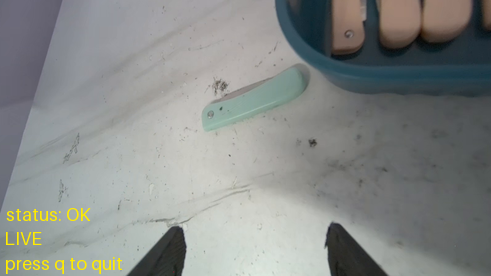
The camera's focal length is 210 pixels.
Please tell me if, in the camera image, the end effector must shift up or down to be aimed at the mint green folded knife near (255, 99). Up
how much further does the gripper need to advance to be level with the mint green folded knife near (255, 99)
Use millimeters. Approx. 97 mm
